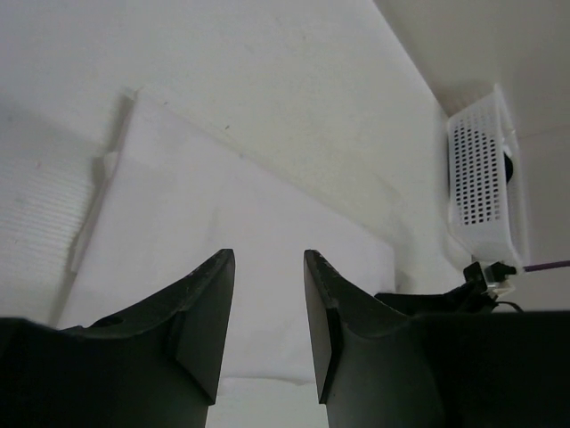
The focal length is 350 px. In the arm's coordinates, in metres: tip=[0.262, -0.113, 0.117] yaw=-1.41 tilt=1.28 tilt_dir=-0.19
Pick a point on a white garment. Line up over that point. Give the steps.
White garment: at (184, 200)
Spot straight below the gripper: (144, 272)
Gap right in the image ≈ 0.024 m
Gap up in the image ≈ 0.052 m
Image right, in the arm's axes = (cos(yaw), sin(yaw)) = (cos(-1.41), sin(-1.41)) = (0.160, -0.987)
Image up, in the arm's axes = (-sin(yaw), cos(yaw)) = (0.987, 0.160)
Move = gap right · image right + gap up · image up = 0.024 · (0.160, -0.987) + 0.052 · (0.987, 0.160) = (0.055, -0.015) m
Goal = tip + move = (0.262, -0.113) + (0.055, -0.015) = (0.317, -0.128) m
Length of the move = √(0.055² + (-0.015)²) = 0.057 m
Lined up already (within 0.02 m)? 0.057 ≥ 0.02, so no
